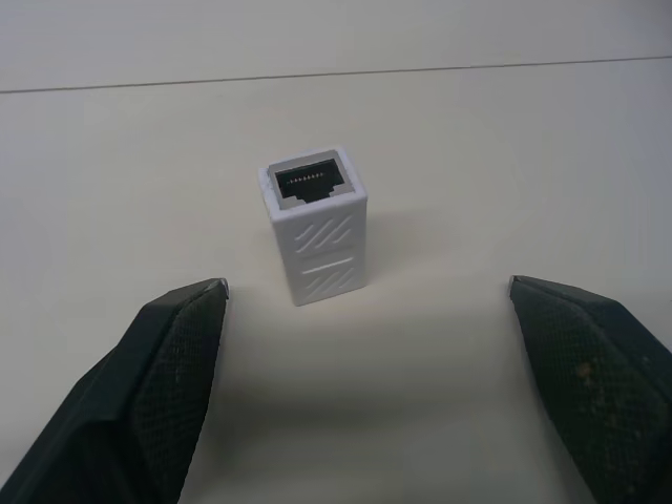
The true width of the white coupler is 0.8 inches.
